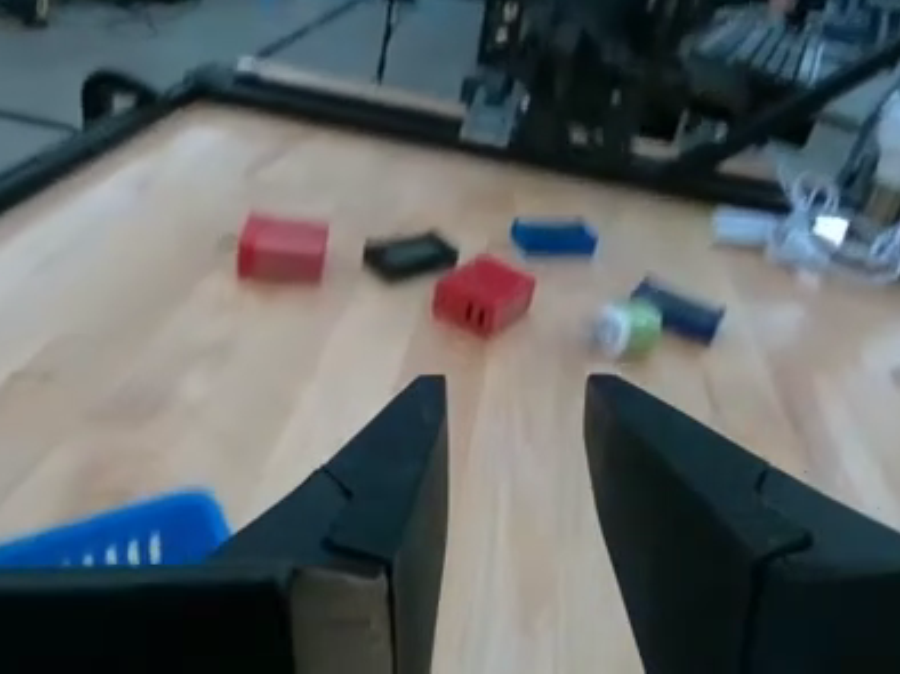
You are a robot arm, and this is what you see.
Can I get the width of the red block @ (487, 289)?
~5.6 cm
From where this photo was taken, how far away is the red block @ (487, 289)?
~48.0 cm
